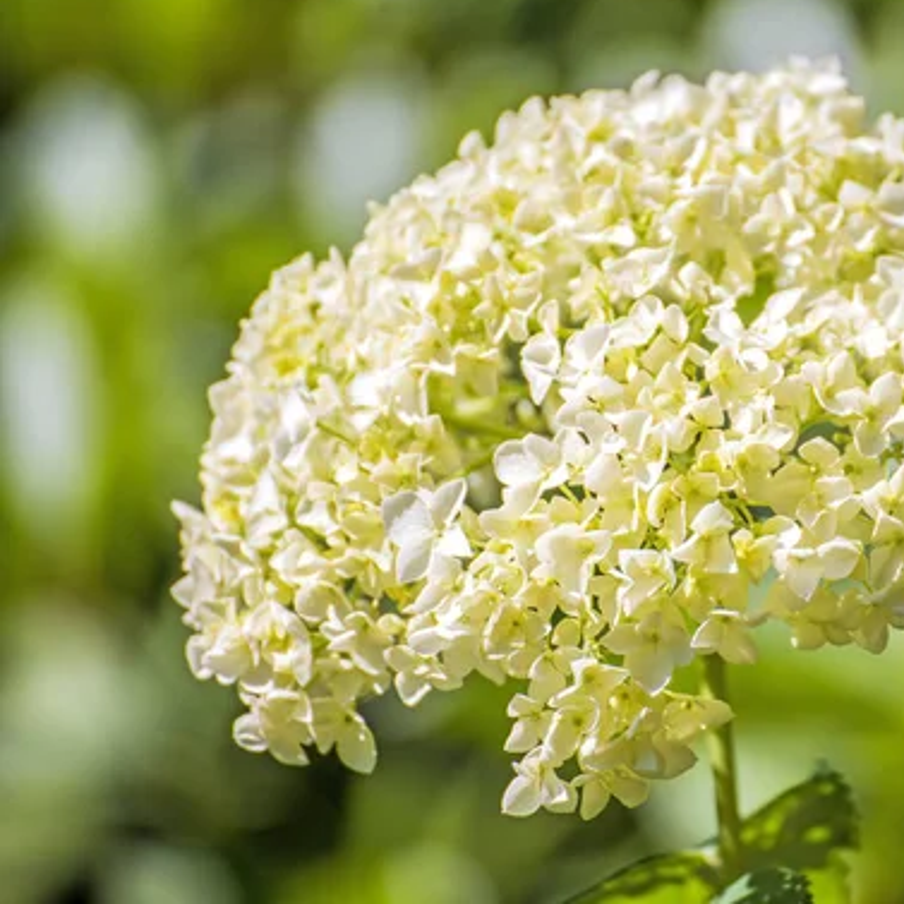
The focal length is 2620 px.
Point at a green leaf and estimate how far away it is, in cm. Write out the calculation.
Position in the image: (804, 826)
Opposite edges: (746, 857), (852, 799)
Span in the image = √((852 − 746)² + (857 − 799)²) = 121 px
True span ≈ 2.2 cm
Depth = focal length × true span ÷ span in the image = 2620 × 2.2 ÷ 121 = 47.6 cm
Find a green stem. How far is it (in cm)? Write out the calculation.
Position in the image: (725, 778)
Opposite edges: (713, 655), (732, 881)
Span in the image = √((732 − 713)² + (881 − 655)²) = 227 px
True span ≈ 4.1 cm
Depth = focal length × true span ÷ span in the image = 2620 × 4.1 ÷ 227 = 47.3 cm
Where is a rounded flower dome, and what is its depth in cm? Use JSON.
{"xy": [658, 423], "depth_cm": 43.9}
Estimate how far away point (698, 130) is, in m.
0.49
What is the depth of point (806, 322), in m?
0.46
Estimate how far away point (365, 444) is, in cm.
46.3
